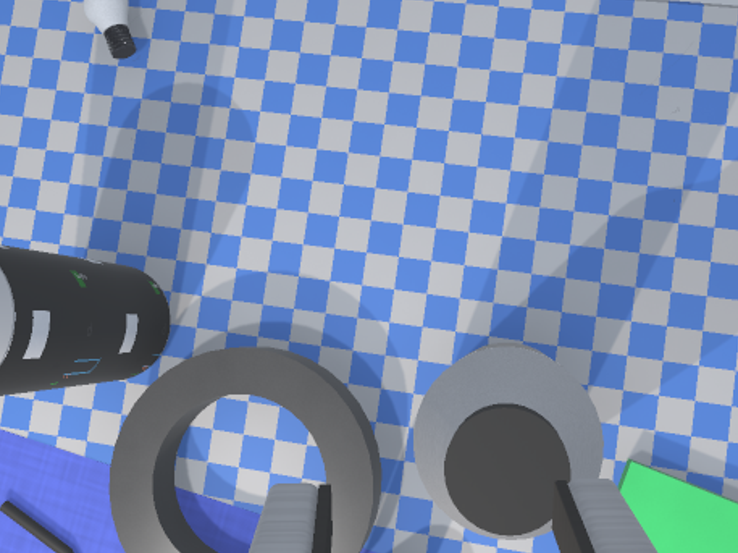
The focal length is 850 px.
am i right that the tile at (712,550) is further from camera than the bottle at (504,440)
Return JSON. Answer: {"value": true}
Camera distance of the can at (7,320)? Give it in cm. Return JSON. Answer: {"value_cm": 26.6}
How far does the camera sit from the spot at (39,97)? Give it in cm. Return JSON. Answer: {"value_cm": 41.3}
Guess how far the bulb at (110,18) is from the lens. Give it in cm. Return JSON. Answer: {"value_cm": 39.2}
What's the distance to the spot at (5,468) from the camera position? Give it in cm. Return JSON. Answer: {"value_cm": 40.4}
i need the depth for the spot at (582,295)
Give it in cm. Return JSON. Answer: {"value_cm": 36.6}
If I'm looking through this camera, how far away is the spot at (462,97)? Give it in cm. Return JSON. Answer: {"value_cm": 38.0}
